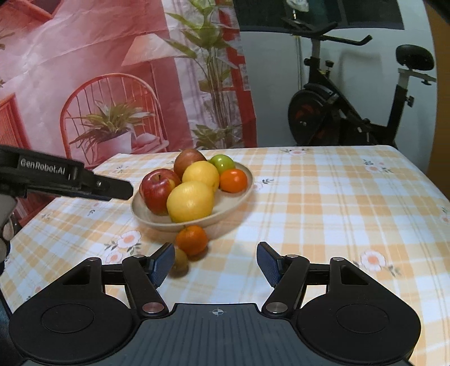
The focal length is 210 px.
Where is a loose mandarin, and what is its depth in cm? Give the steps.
Position in the image: (192, 239)
Edge pixels: (182, 229), (204, 251)
Span in pixels = sqrt((204 - 182)^2 + (251 - 229)^2) = 31 px
True span: about 3.5 cm
Distance = focal length * true span / span in pixels = 210 * 3.5 / 31 = 23.7 cm
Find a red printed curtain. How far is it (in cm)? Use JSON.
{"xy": [112, 84], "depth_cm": 63.1}
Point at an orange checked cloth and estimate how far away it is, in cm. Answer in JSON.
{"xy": [323, 211], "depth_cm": 24.8}
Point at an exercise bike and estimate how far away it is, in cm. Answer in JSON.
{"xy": [351, 113], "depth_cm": 75.9}
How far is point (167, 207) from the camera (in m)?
0.262
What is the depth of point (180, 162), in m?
0.353
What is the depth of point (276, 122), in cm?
148.2
